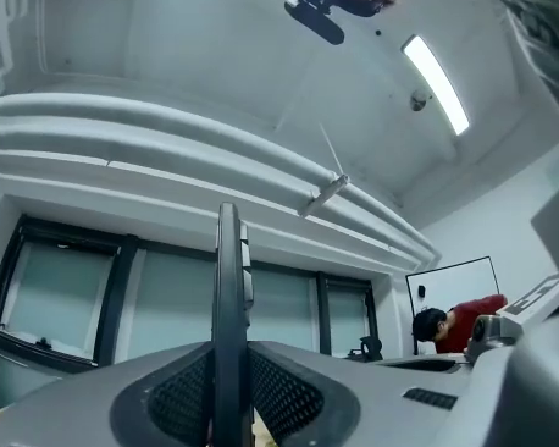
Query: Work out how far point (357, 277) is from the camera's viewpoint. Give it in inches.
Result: approximately 81.8 in
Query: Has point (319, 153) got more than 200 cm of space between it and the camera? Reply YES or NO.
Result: YES
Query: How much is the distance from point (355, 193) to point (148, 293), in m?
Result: approximately 1.508 m
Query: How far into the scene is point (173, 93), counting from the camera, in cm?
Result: approximately 145.2 cm
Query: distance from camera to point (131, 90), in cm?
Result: approximately 118.3 cm
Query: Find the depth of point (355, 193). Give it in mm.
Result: approximately 1190 mm
